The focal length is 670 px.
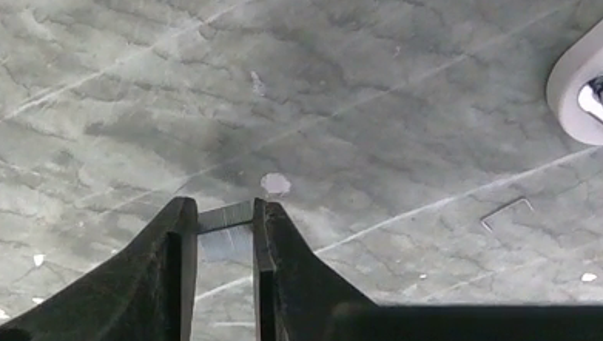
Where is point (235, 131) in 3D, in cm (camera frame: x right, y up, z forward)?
(-1.6, 0.9, 15.5)

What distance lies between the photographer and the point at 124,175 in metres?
0.161

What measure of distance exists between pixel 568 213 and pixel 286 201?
0.075 metres

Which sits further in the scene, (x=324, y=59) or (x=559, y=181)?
(x=559, y=181)

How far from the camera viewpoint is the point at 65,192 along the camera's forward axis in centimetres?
16.3

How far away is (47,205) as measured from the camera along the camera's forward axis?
0.543 feet

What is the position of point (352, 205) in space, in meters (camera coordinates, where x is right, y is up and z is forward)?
(0.013, -0.009, 0.174)

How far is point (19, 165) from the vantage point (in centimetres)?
15.6

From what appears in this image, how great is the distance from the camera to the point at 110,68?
14.1 cm

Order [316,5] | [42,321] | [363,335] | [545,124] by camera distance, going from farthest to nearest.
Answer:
[545,124] → [316,5] → [42,321] → [363,335]

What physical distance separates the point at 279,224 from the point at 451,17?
0.057 meters

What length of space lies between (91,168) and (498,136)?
3.84 inches

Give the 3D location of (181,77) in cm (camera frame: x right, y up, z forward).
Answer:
(-2.6, 2.0, 14.3)

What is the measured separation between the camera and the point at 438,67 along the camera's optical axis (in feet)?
0.484

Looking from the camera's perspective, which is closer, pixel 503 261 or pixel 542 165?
pixel 542 165

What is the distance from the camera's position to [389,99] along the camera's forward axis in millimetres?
152

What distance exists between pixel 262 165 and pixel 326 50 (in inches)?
1.37

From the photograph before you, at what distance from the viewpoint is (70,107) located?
0.480 ft

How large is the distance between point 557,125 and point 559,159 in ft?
0.036

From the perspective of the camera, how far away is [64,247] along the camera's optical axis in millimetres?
175

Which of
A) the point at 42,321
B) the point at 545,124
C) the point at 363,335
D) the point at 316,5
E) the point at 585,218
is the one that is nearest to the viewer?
the point at 363,335

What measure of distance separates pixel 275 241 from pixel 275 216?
0.054 ft

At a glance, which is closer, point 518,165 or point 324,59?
point 324,59
